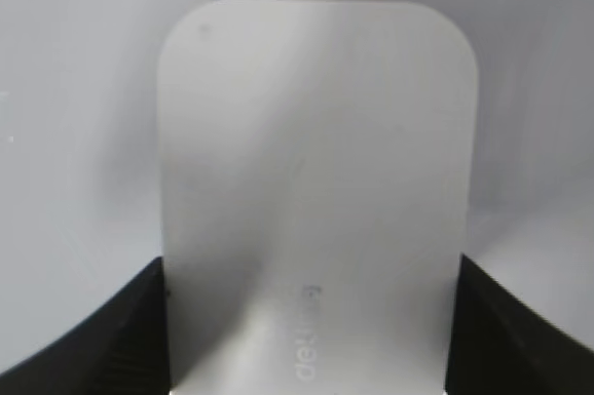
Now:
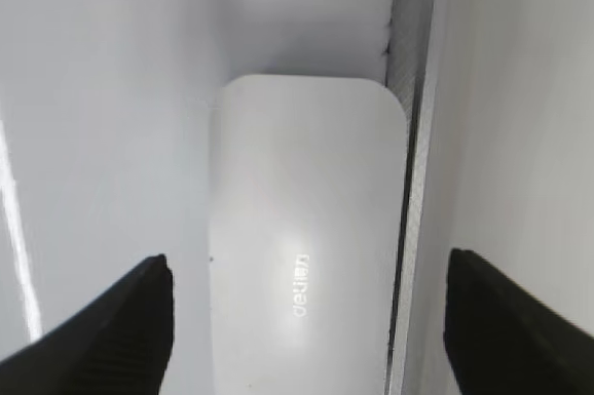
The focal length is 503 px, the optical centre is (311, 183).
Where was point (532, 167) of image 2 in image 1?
out of view
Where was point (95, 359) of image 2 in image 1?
on the gripper
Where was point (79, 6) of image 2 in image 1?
out of view
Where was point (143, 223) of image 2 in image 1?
[553, 286]
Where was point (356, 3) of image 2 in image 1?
out of view
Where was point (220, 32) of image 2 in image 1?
out of view
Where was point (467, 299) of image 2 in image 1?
on the gripper
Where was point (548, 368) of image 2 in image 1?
on the gripper
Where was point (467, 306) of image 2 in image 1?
on the gripper
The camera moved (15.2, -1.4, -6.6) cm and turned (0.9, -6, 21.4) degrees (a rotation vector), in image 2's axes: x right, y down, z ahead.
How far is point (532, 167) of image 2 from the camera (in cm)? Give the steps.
Match in image 1: out of view, so can't triangulate
Depth by eye ≈ 18.9 cm
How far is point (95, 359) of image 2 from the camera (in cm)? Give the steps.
Match in image 1: it moves with the camera, so can't triangulate
Depth by eye ≈ 7.9 cm
